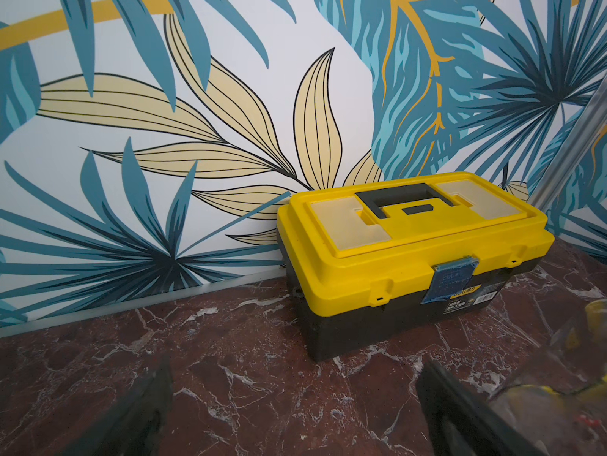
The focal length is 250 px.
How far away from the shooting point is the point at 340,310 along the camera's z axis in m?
0.270

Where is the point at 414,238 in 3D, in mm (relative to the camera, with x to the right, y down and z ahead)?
(129, 11, 303)

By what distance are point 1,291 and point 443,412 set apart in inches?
22.28

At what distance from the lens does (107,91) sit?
286mm

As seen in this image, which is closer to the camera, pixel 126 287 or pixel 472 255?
pixel 472 255

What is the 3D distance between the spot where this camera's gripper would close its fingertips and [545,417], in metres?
0.161

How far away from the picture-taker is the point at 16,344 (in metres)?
0.354

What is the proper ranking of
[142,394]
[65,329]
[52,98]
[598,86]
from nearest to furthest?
[142,394]
[52,98]
[65,329]
[598,86]

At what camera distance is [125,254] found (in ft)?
1.302

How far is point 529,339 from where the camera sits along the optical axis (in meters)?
0.420

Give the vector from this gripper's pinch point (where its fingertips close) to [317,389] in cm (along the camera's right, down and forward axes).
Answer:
(2.1, 14.9, 24.4)

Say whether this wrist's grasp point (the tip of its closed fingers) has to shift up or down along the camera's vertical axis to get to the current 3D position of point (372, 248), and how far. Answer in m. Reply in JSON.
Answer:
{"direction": "up", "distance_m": 0.029}

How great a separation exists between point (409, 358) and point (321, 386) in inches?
5.41

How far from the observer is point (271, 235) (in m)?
0.474

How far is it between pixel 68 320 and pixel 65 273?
72mm

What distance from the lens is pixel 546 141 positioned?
0.602m

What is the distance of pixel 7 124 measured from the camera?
271 mm

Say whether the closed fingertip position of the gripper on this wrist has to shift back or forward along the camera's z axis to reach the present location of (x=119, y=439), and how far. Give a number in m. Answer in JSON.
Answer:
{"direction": "back", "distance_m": 0.031}

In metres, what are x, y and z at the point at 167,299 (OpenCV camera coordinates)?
(-0.235, 0.115, 0.435)

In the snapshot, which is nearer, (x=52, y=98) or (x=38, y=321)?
(x=52, y=98)

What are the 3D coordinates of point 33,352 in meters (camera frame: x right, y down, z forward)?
(-0.379, 0.163, 0.347)

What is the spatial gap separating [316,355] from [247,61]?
369mm

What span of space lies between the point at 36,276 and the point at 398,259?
509mm

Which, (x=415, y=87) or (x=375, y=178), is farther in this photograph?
(x=375, y=178)

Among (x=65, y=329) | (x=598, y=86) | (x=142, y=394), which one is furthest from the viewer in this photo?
(x=598, y=86)

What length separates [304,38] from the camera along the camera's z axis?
328mm

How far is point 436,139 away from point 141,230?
53.7 cm
